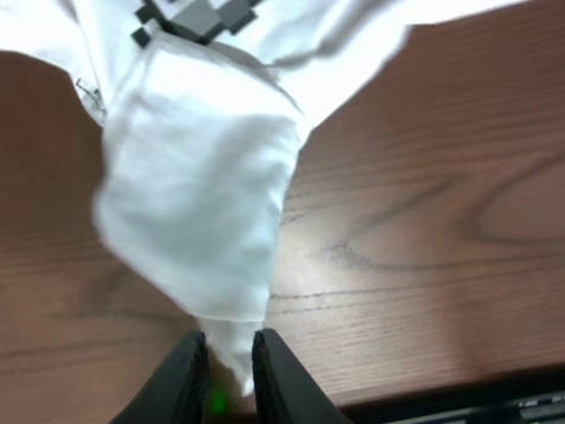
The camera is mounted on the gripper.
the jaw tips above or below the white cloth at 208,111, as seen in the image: below
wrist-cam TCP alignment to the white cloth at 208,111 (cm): left: 1.3, then up: 2.6
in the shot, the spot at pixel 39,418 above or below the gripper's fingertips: below
